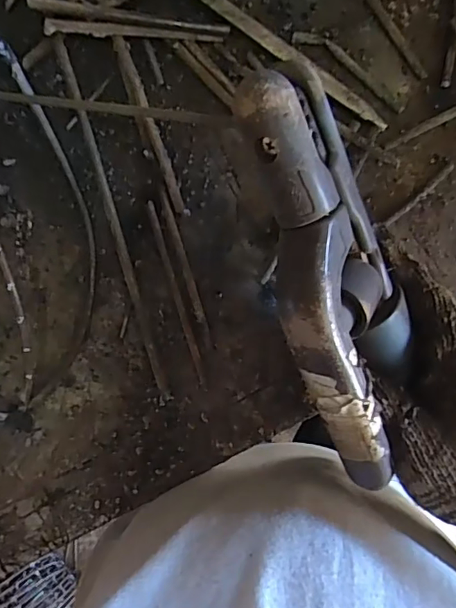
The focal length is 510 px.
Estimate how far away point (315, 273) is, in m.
0.196
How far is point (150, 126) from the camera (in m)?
0.299
